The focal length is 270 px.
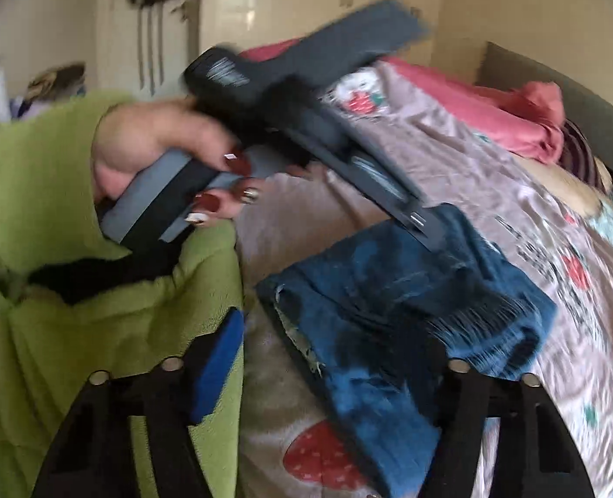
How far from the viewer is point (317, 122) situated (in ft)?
0.300

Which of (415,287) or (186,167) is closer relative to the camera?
(186,167)

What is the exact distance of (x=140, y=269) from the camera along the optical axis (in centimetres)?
18.8

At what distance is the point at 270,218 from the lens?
283mm

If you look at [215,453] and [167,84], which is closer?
[215,453]

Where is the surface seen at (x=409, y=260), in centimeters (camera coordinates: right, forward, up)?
(7.7, 19.0, -0.8)

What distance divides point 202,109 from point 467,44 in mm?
2924

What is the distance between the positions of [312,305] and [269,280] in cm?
5.1

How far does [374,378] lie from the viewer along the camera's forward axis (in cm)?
15.6

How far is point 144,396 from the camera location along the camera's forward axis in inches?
2.53

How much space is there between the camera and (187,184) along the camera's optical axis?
13.0 centimetres

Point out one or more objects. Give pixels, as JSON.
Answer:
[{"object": "green sleeve", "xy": [52, 230]}]

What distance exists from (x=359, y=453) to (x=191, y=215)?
0.172 metres

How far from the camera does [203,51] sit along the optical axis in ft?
5.021

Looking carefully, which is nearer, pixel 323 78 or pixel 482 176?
pixel 323 78

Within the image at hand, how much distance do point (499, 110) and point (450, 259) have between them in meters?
0.907

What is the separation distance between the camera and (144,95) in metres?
1.910

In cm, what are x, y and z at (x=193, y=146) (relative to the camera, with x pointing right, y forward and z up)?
(-5.0, 10.4, 4.5)
